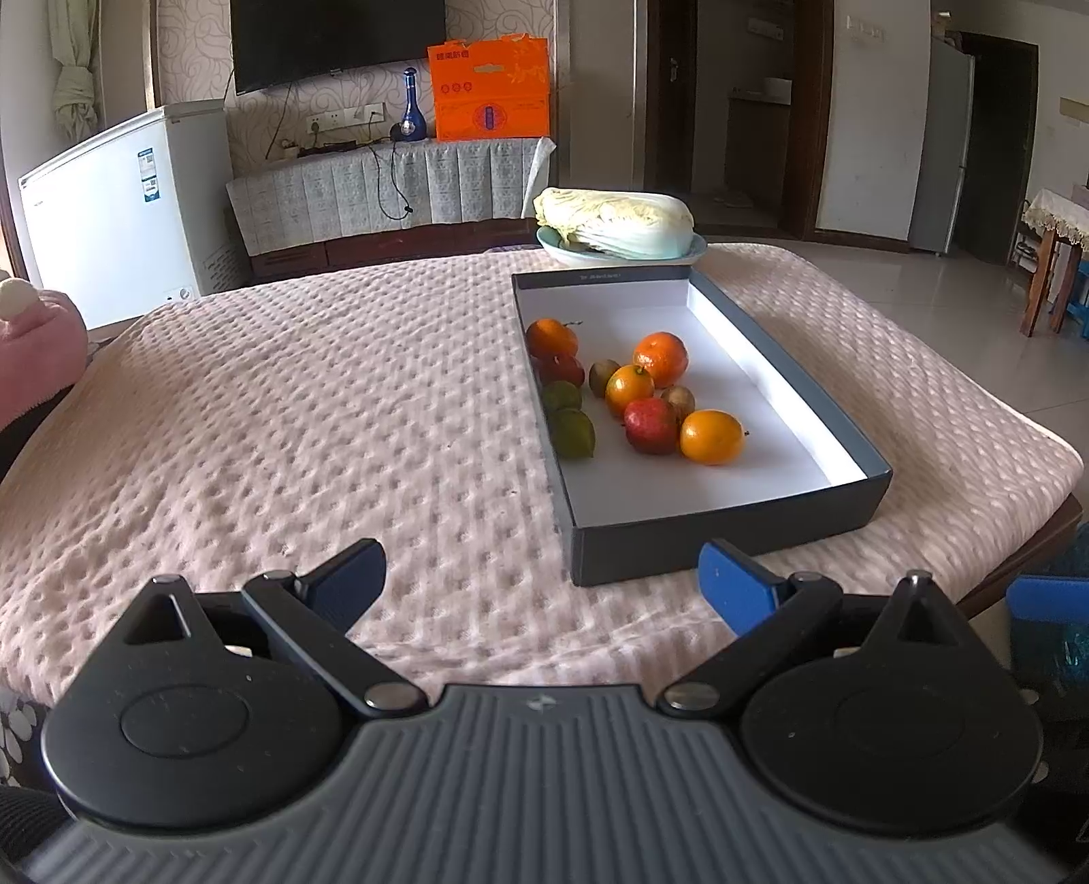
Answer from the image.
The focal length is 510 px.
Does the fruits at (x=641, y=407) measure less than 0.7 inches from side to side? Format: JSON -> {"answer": false}
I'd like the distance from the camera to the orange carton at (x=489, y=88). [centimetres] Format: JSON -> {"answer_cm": 145.5}
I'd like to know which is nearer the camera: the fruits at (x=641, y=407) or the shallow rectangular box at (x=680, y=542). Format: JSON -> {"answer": "shallow rectangular box"}
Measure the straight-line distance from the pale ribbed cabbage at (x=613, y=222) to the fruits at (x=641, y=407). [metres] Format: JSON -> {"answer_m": 0.332}
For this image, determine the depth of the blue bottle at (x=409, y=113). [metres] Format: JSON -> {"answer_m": 1.674}
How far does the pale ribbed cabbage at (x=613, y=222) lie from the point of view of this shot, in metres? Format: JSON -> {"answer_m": 0.539}
